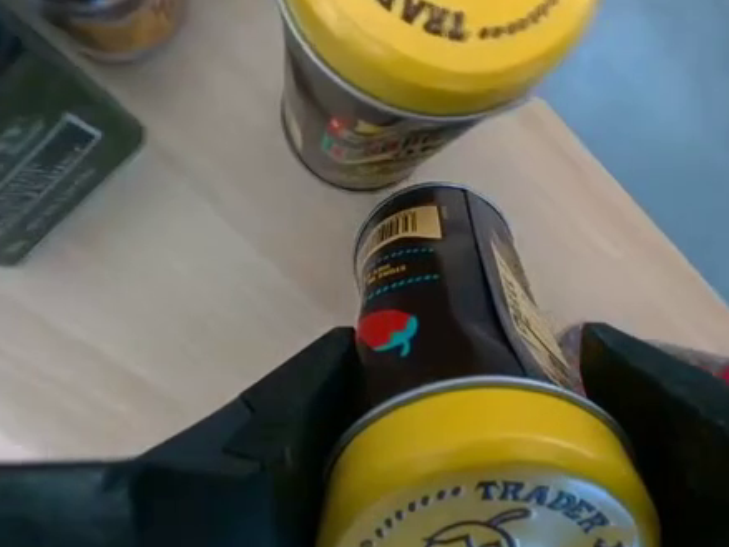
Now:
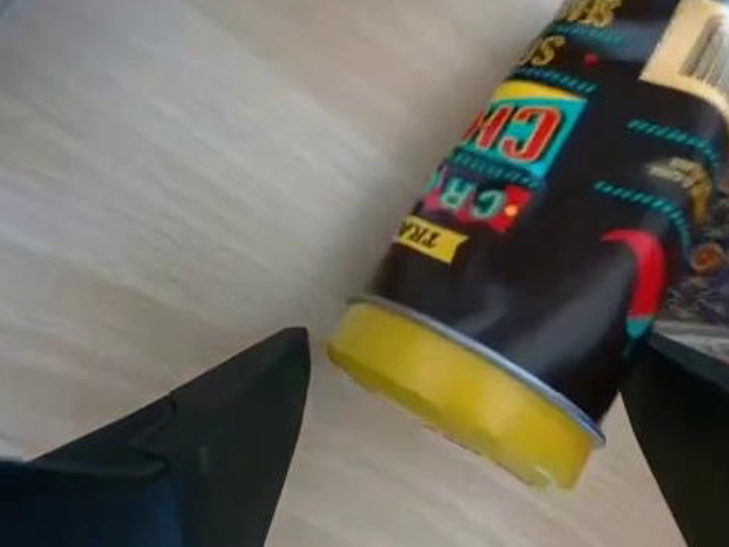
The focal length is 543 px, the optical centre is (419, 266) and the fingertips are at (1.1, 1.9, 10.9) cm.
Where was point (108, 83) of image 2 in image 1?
[132, 242]
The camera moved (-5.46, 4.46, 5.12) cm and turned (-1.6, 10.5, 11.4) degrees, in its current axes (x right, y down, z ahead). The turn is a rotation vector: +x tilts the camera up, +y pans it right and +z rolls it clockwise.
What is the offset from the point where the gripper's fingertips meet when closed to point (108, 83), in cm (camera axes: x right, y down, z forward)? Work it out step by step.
In image 1: (132, 242)
Lens distortion: small
With the camera's turn undone = (132, 242) rotated by (1.6, -10.5, -11.4) degrees = (-11, 298)
Parallax in y = 298 - 83 = 215 px
Pixels from centre = 298 - 266 = 32 px
Depth = (focal length * move down - pixels from centre * move ahead) / parallax = (543 * 4.46 - 32 * 5.12) / 215 = (2421.78 - 163.84) / 215 = 2257.94 / 215 = 10.5 cm
Right of the camera = (x - centre x) * depth / focal length = (108 - 419) * 10.5 / 543 = -6.0 cm
Down from the camera = (y - centre y) * depth / focal length = (83 - 266) * 10.5 / 543 = -3.5 cm
From the fingertips = (right, down, depth) - fingertips = (-6.0, -3.5, 10.5) - (1.1, 1.9, 10.9) = (-7.1, -5.4, -0.4) cm
Would the fingertips close on that exact spot? no
